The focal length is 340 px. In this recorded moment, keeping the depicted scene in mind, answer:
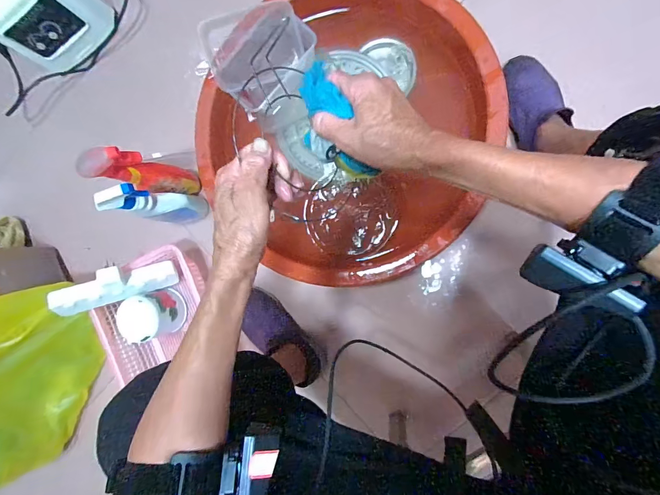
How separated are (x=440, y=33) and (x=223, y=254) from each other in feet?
1.75

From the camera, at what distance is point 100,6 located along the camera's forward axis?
0.78 meters

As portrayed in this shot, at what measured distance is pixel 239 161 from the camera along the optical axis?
29.3 cm

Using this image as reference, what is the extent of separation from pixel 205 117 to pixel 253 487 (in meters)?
0.59

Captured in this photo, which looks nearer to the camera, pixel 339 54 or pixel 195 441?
pixel 195 441

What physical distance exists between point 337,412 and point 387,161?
590 mm

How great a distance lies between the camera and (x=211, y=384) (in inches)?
10.28

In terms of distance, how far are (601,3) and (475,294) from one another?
2.733 ft

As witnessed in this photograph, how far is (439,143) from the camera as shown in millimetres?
255

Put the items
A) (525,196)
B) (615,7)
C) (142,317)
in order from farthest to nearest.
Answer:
(615,7) → (142,317) → (525,196)

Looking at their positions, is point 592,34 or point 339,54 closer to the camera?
point 339,54

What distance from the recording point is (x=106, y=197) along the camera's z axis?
0.58m

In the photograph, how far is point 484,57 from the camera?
527 millimetres

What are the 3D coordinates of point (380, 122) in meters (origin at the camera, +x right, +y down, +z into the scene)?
(0.041, -0.101, 0.272)

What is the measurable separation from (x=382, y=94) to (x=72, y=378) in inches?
38.99

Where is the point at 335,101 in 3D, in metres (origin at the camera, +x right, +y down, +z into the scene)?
(0.005, -0.129, 0.299)

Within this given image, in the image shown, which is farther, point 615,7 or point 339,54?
point 615,7

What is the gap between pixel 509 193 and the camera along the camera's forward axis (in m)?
0.24

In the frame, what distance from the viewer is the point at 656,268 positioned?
19.9cm

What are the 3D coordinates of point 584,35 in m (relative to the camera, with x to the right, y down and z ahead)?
(0.686, -0.570, 0.910)

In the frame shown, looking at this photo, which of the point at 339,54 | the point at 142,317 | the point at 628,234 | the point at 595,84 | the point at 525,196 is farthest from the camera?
the point at 595,84

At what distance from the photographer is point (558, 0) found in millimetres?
882

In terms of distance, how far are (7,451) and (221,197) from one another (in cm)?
94.2
